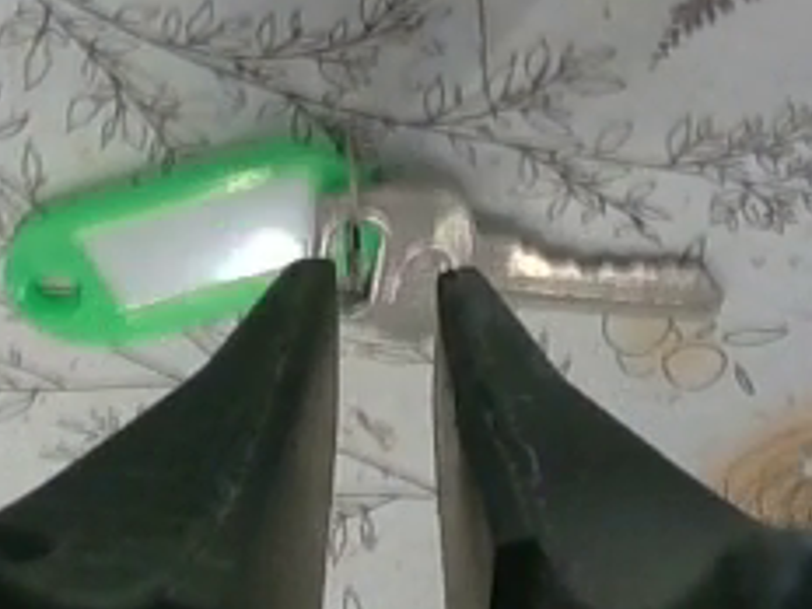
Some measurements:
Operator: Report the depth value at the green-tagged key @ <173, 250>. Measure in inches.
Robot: 6.6 in
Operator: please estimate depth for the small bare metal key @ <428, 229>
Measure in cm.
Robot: 16.7 cm
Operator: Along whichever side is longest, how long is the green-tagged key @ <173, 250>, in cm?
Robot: 4.1 cm
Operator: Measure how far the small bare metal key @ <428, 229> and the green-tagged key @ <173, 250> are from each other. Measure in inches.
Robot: 1.2 in
